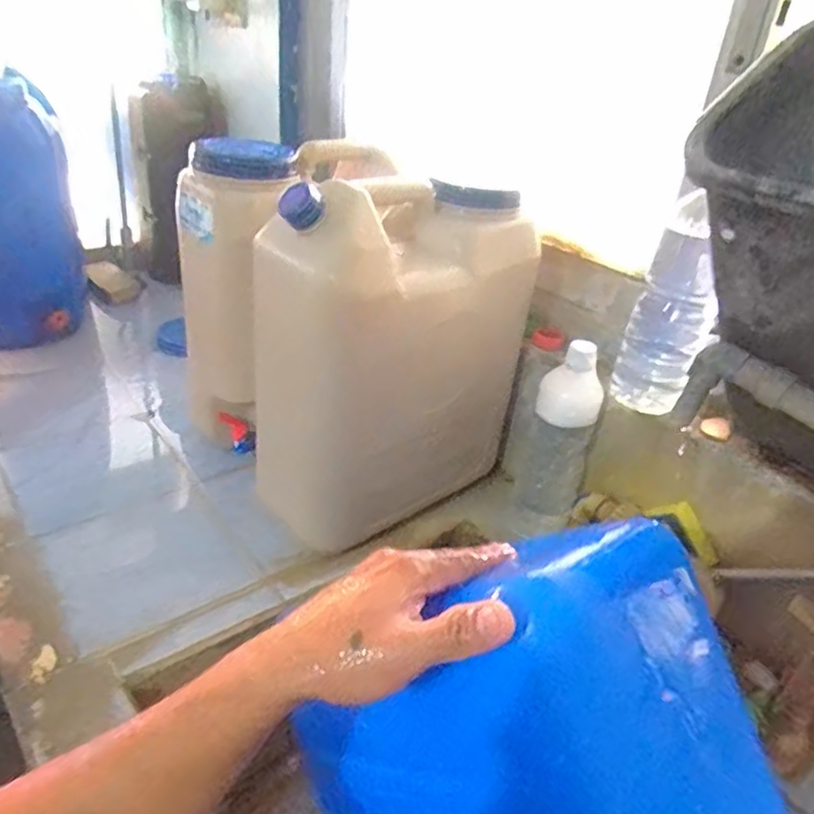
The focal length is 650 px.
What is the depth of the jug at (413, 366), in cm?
79.1
